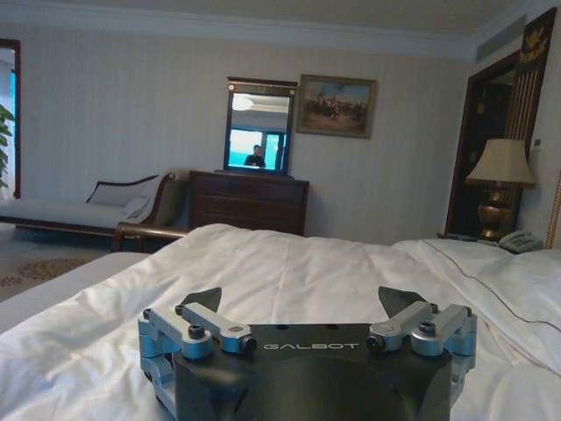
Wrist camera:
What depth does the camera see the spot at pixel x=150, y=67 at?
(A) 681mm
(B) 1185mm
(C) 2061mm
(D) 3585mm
D
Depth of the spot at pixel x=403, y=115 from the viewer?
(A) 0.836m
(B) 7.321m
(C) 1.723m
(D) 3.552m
D
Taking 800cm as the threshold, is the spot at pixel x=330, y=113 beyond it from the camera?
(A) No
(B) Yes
A
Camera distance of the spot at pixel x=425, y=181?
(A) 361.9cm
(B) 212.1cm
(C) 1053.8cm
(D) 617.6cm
A
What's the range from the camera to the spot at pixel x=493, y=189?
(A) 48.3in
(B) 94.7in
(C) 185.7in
B
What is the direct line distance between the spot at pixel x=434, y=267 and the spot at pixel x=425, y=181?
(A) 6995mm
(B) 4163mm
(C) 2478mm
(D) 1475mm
C
